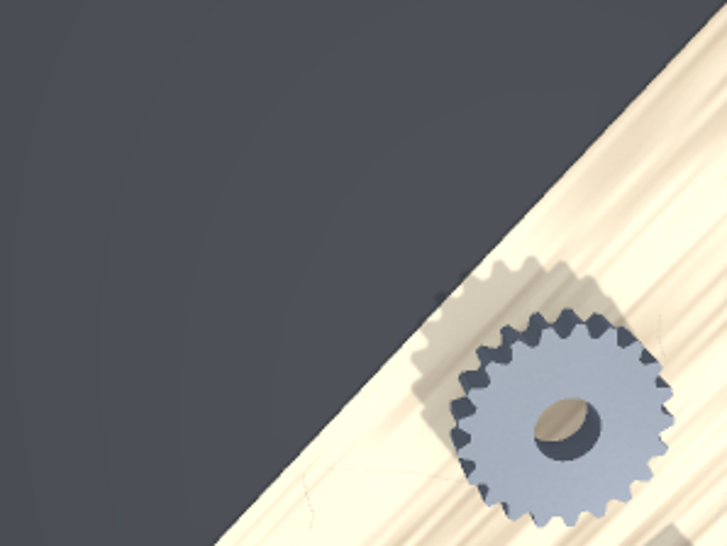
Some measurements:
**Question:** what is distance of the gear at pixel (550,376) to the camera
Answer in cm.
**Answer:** Approximately 14.6 centimetres

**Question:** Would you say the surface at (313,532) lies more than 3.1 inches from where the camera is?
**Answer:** Yes

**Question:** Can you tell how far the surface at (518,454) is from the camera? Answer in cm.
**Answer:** Approximately 14.9 centimetres

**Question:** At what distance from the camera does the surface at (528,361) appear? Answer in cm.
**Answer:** Approximately 14.5 centimetres

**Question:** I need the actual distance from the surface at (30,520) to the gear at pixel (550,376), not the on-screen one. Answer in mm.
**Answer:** Approximately 81 millimetres

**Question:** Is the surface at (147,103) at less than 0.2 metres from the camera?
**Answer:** Yes

